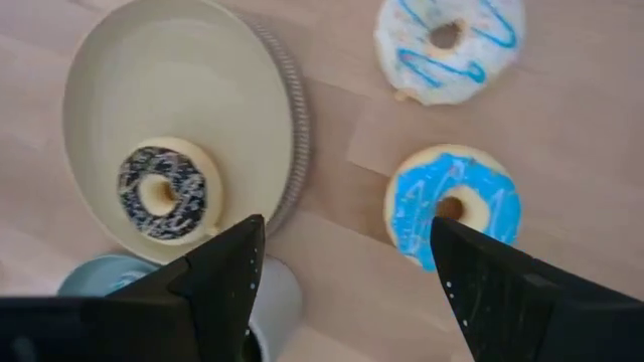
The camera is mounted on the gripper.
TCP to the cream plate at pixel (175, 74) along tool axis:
17 cm
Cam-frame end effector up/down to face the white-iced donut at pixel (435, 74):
Up
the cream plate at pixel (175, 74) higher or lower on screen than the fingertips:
Higher
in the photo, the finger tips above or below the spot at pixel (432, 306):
Above
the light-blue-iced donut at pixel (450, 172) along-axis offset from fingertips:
9 cm
